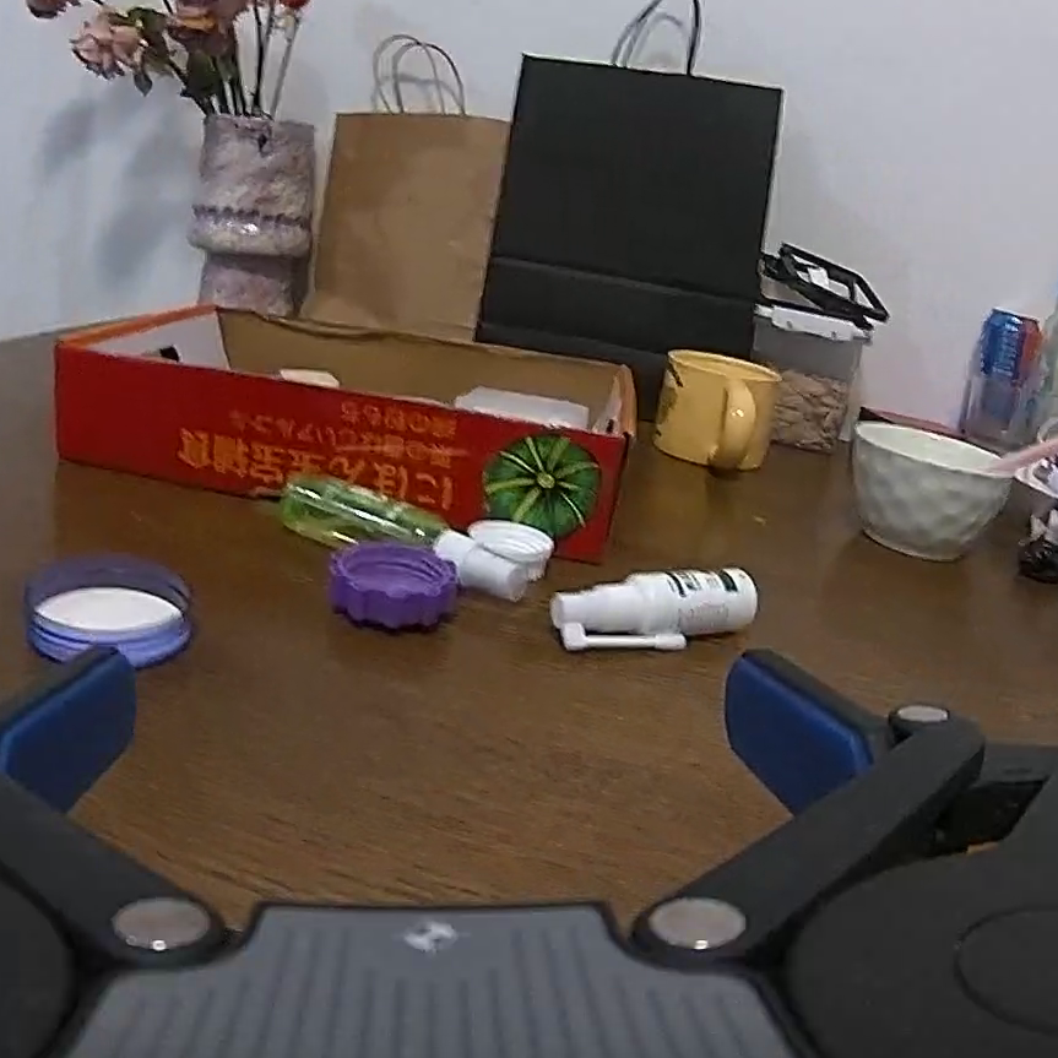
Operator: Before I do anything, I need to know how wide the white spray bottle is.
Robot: 3.4 cm
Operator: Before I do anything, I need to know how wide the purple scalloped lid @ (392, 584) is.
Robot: 5.5 cm
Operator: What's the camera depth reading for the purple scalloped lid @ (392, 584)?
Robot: 36.6 cm
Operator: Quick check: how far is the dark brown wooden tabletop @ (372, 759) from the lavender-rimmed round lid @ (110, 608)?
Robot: 11.4 cm
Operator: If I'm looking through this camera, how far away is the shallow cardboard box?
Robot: 47.1 cm
